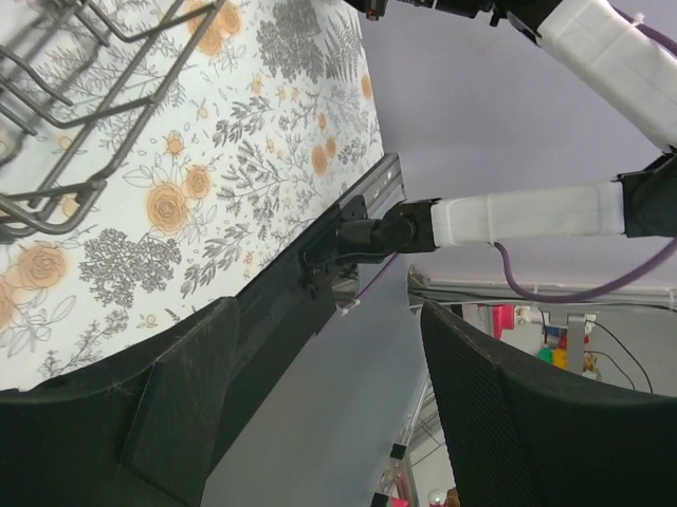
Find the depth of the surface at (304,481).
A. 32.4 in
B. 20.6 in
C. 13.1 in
B
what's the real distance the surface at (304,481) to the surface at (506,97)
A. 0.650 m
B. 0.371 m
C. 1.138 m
A
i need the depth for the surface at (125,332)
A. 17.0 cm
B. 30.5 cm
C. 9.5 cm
B
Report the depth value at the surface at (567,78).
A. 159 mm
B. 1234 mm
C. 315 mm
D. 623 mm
D
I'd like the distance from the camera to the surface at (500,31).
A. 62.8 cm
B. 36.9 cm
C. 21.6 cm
A
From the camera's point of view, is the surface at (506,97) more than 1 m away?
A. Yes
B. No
B
